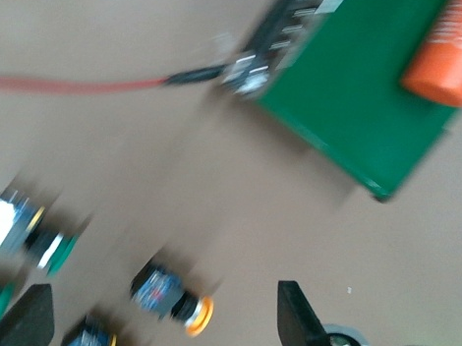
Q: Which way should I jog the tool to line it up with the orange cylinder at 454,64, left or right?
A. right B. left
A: A.
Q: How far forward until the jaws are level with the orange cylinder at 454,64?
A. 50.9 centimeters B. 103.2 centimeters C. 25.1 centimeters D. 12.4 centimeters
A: D.
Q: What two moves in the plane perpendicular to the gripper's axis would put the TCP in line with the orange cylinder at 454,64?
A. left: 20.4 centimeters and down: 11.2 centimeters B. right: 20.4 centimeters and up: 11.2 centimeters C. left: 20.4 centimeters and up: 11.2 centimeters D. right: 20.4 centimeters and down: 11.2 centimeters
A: B.
